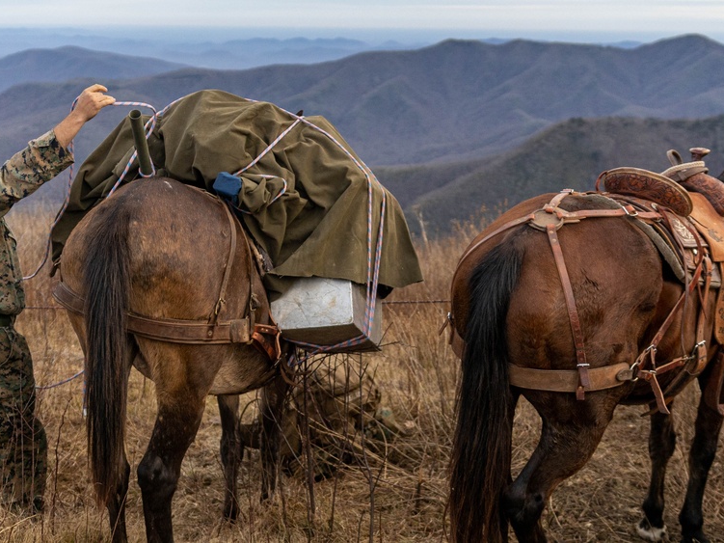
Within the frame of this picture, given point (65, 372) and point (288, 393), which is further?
point (65, 372)

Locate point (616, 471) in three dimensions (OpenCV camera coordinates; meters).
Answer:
(1.61, 1.26, 4.68)

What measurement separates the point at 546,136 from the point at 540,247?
34251 mm

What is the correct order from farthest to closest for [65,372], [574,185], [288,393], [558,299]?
[574,185]
[65,372]
[288,393]
[558,299]

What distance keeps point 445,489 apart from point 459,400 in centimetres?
140

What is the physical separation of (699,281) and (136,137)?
2370mm

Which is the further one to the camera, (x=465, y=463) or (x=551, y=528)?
(x=551, y=528)

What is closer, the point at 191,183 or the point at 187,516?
the point at 191,183

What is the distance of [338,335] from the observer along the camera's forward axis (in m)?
3.29

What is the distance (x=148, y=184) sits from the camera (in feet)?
9.78

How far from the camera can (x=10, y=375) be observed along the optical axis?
366 centimetres

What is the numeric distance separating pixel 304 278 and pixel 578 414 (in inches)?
50.1

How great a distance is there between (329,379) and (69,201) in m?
1.60

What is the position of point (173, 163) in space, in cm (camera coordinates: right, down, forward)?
(-81, -46, 323)

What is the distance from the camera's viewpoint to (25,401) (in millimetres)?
3736

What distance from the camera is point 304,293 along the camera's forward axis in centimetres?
325

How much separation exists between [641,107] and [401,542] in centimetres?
7324

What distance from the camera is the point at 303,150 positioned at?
11.3 feet

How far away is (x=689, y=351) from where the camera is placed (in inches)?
122

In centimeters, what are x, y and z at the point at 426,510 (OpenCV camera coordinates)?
(37, 135, 423)

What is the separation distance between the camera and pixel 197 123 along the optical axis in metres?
3.26

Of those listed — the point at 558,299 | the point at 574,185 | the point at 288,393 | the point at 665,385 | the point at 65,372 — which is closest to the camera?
the point at 558,299

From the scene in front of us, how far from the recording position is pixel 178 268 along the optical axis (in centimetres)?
284
